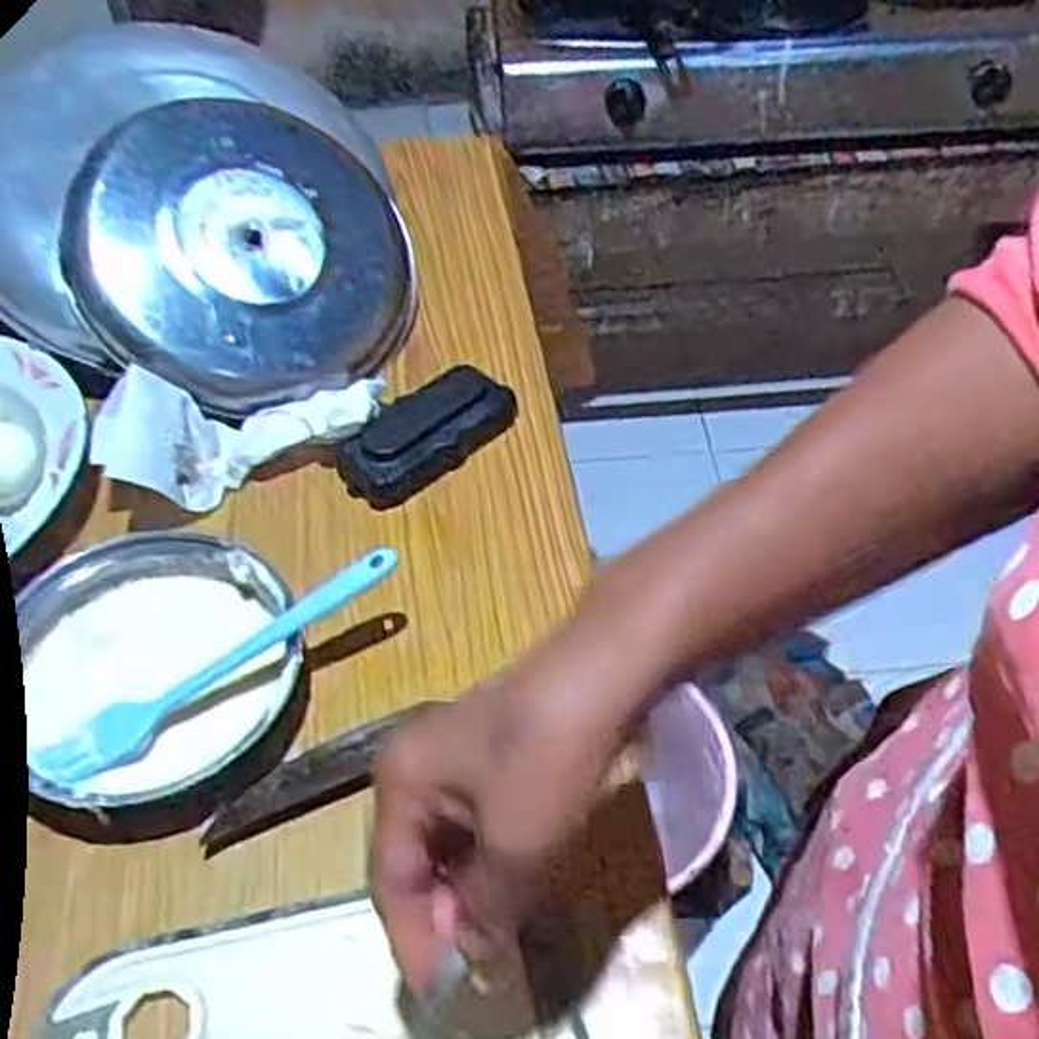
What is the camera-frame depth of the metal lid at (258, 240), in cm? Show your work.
Edges: (59, 262), (414, 262)
True size across the view ≈ 21.4 cm
Size in the image = 414 - 59 = 355 px
Focal length ≈ 1090 px
Distance = focal length * true size / size in the image = 1090 * 21.4 / 355 = 65.7 cm
